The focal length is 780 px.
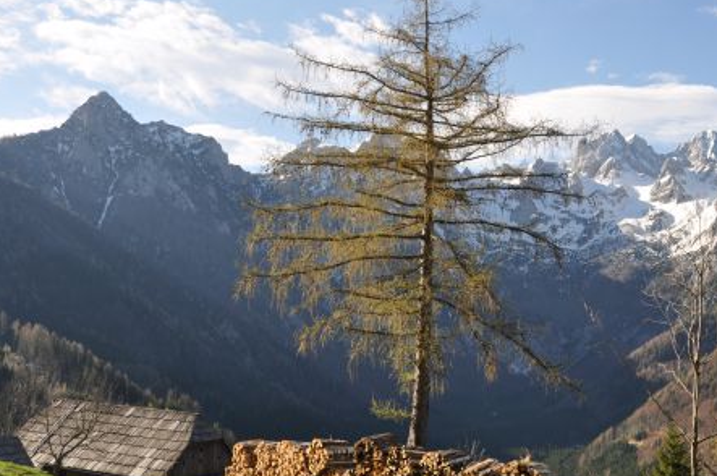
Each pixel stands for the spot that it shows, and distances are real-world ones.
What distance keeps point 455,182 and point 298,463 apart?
1053 cm

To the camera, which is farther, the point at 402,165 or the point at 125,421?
the point at 125,421

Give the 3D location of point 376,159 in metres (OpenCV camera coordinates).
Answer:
(0.52, -2.26, 22.21)

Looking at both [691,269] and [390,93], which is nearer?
[390,93]

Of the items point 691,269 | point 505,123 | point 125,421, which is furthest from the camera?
point 125,421

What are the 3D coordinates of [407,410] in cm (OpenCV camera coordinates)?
(144, 505, 2289)

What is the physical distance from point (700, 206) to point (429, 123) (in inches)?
573

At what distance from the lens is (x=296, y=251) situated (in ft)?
75.0

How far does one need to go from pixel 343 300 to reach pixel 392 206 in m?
3.11

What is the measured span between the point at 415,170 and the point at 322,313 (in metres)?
5.25

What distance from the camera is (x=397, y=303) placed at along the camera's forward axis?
72.6 ft

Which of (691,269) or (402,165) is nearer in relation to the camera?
(402,165)

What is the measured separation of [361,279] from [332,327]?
5.46 feet

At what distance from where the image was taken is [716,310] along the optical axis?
25760 mm

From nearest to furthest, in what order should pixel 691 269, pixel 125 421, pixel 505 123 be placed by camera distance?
pixel 505 123
pixel 691 269
pixel 125 421

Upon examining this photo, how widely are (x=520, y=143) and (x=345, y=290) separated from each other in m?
6.60

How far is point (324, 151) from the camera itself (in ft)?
73.6

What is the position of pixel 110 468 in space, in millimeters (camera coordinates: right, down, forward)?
(-14497, 13524, 46913)

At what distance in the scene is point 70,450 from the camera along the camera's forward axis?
4783 cm

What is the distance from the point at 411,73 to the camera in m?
22.3

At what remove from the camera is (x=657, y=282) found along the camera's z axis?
2698 cm

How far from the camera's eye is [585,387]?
22202mm

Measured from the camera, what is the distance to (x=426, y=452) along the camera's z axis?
859 inches
